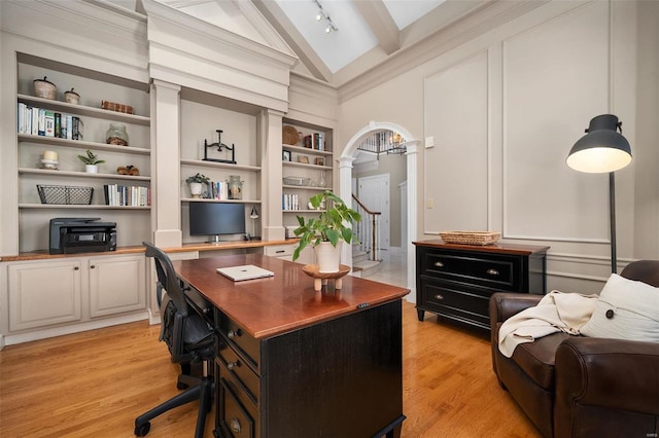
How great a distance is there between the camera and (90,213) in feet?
10.2

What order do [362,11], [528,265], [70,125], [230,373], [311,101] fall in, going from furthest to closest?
1. [311,101]
2. [362,11]
3. [70,125]
4. [528,265]
5. [230,373]

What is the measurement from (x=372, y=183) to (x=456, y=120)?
5503 mm

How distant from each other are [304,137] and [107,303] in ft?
11.5

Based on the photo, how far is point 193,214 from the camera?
3.53 meters

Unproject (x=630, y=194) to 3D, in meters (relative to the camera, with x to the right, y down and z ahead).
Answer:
(2.30, -0.18, 2.11)

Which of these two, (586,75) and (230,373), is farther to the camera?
(586,75)

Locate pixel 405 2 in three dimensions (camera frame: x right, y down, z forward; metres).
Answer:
(0.94, -2.71, 3.45)

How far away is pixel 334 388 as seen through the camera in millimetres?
1066

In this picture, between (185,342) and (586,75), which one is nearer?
(185,342)

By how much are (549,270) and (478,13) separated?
2.69m

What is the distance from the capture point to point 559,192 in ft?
8.02

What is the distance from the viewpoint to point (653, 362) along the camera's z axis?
1016mm

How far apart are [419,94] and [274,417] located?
372cm

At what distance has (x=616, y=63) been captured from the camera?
85.2 inches

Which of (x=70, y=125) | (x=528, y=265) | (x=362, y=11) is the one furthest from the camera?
(x=362, y=11)

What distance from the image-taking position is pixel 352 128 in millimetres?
4535

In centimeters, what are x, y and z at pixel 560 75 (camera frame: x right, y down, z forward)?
(204, -127, 244)

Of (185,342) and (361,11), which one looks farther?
(361,11)

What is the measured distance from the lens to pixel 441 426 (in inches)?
58.9

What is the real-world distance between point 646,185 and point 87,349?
4664 millimetres

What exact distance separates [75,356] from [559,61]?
484cm

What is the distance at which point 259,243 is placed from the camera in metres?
3.67
